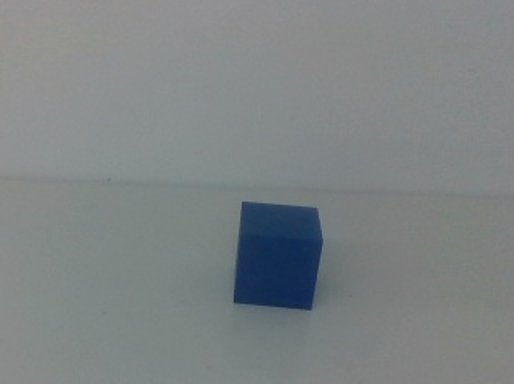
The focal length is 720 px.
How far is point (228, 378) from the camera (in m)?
0.41
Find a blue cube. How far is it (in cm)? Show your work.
Pixel: (281, 229)
Edges: (274, 306), (283, 204)
Apparent size = sqrt((283 - 274)**2 + (306 - 204)**2) = 102 px
Real size ~ 6.8 cm
Depth = focal length * real size / apparent size = 720 * 6.8 / 102 = 48.0 cm
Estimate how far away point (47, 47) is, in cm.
58.4
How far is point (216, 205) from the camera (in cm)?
61.1
